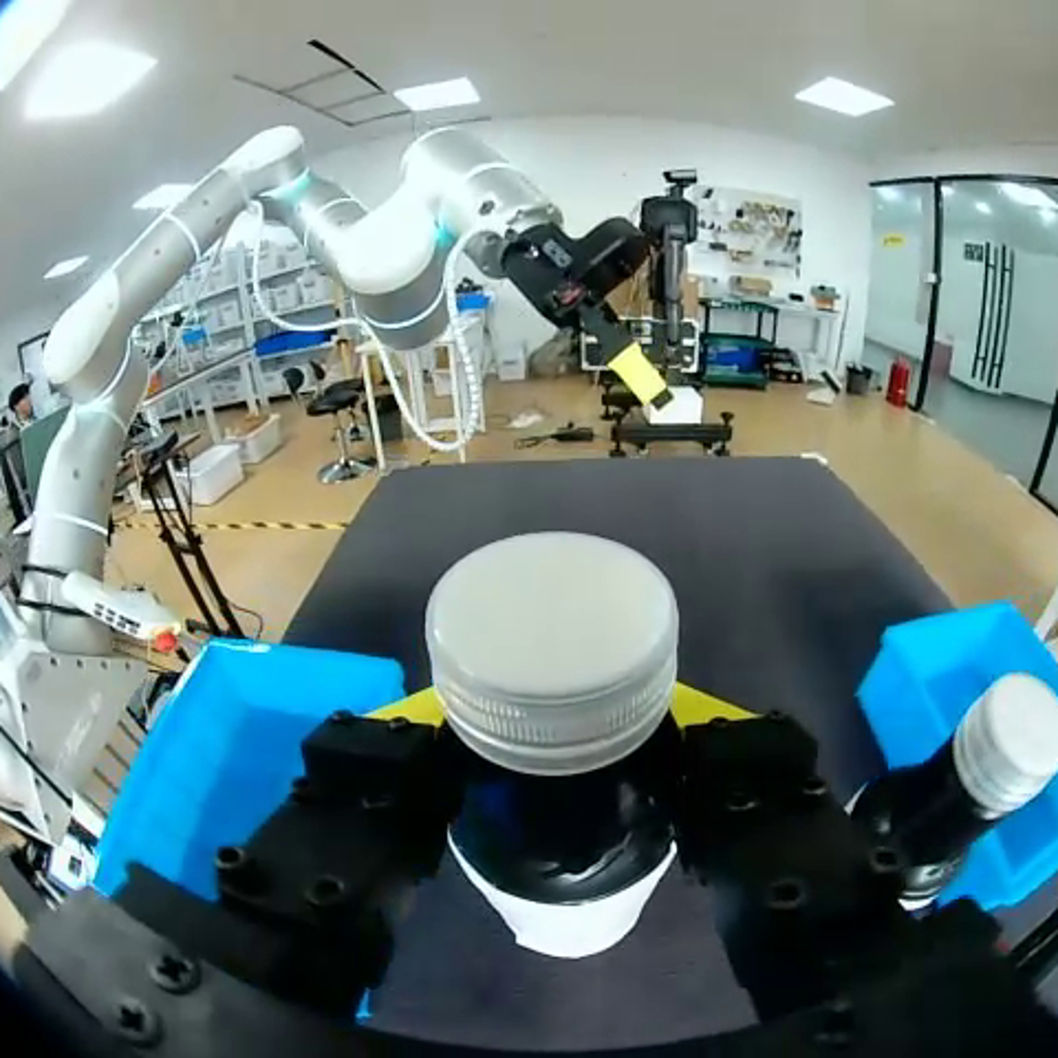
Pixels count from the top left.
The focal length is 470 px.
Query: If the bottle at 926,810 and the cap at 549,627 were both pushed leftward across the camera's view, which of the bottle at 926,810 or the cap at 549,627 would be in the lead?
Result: The cap.
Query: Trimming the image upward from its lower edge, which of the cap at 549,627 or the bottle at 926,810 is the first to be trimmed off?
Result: The bottle.
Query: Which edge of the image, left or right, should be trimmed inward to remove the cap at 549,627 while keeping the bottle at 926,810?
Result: Left.
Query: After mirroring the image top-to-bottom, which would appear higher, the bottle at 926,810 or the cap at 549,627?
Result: The bottle.
